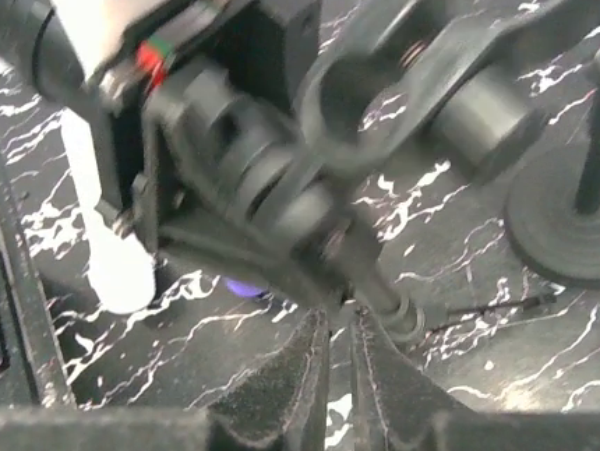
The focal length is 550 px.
distance camera to point (59, 157): 575 mm
lens-to-point (230, 367) distance: 415 mm
Euclidean distance point (222, 123) to point (32, 120): 529 mm
